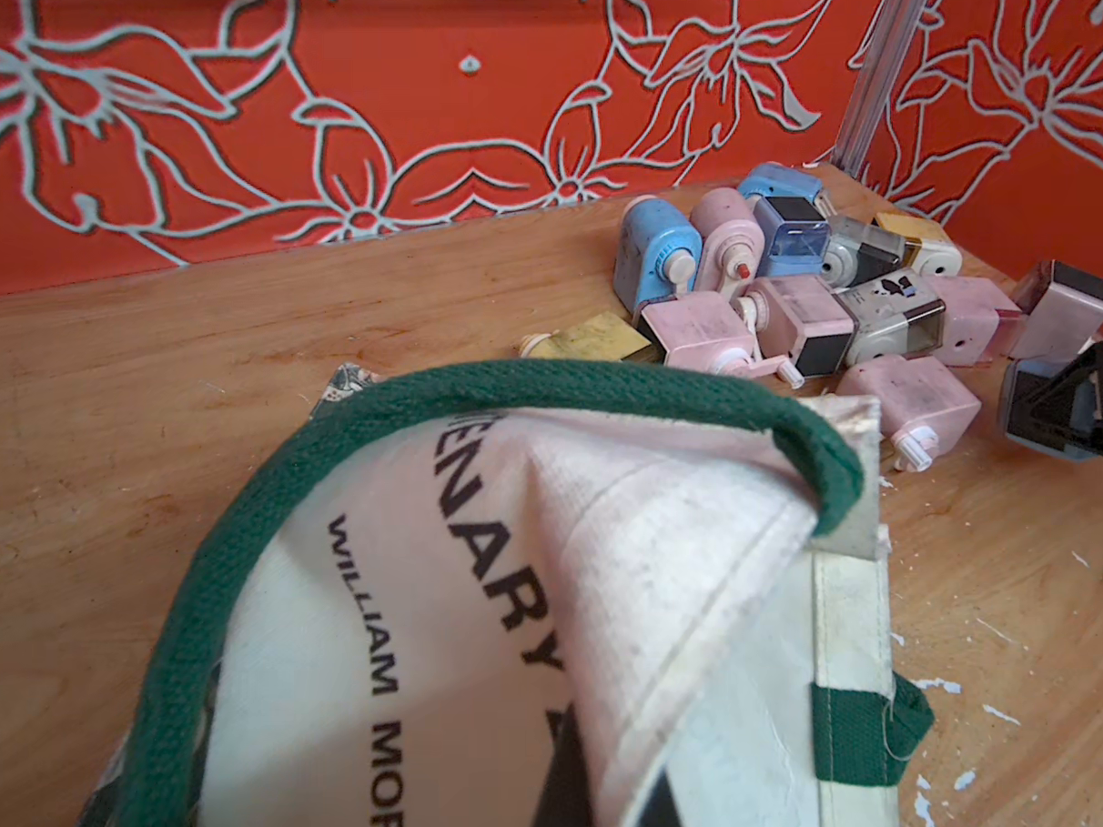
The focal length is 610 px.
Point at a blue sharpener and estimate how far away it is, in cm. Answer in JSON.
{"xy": [661, 239], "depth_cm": 49.8}
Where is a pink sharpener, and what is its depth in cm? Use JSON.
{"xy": [927, 403], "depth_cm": 43.5}
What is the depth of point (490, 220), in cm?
62.2
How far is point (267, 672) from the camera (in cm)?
12.2
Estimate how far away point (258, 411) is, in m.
0.41
